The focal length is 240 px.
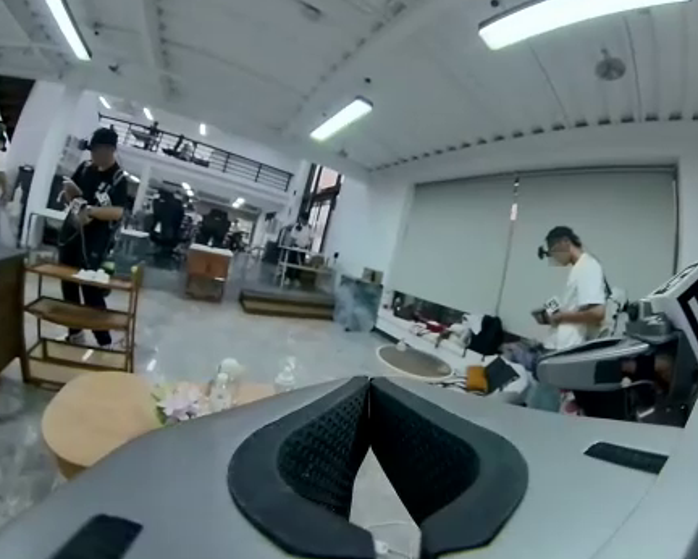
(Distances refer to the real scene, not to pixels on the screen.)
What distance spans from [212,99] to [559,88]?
159.14 inches

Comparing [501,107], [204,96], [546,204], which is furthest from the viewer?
[204,96]

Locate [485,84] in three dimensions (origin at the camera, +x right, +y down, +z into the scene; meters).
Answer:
(1.169, -1.669, 1.549)

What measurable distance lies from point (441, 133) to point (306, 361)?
3.004 metres

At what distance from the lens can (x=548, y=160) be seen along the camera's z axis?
187.3 cm

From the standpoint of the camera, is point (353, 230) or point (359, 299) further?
point (353, 230)

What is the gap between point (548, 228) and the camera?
2094 millimetres

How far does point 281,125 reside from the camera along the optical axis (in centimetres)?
325.0

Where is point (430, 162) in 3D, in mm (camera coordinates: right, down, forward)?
(1168, -1681, 3164)

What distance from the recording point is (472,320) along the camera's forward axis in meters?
2.582

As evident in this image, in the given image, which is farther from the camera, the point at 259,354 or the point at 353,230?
the point at 353,230

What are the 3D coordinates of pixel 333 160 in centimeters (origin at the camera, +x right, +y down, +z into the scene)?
(-28.1, -204.4, 392.5)

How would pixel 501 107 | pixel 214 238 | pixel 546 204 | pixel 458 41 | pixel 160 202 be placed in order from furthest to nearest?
pixel 214 238 > pixel 160 202 > pixel 546 204 > pixel 501 107 > pixel 458 41

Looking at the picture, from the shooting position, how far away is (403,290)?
3683 mm

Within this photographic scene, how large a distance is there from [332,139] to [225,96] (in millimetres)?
1660

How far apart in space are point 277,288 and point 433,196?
2997 mm

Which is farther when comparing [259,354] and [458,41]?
[259,354]

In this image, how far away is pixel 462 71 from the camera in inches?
58.80

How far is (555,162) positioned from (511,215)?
773 mm

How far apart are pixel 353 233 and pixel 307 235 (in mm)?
865

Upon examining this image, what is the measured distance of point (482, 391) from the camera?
182.2 centimetres

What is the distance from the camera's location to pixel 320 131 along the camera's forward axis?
2.589 m

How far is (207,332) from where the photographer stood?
235.9cm
